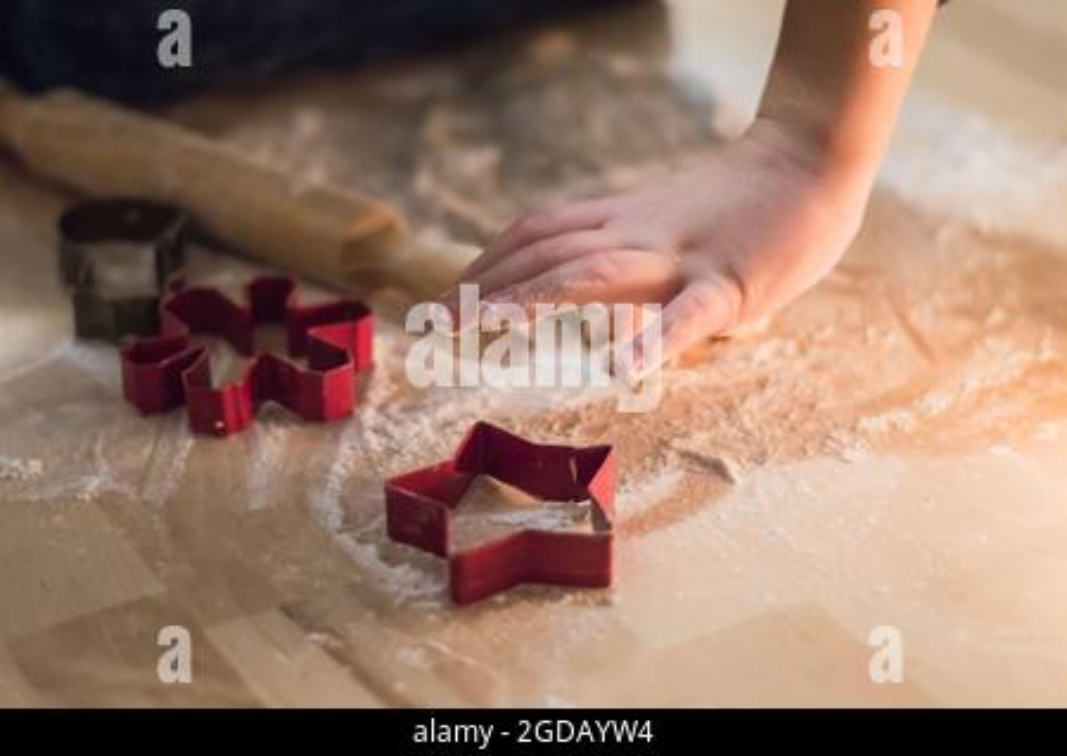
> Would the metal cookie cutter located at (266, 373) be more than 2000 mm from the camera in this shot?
no
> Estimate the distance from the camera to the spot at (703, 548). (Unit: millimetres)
664 mm
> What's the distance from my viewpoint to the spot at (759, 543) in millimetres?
666 mm
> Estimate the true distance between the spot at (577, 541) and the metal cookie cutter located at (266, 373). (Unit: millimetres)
129 mm
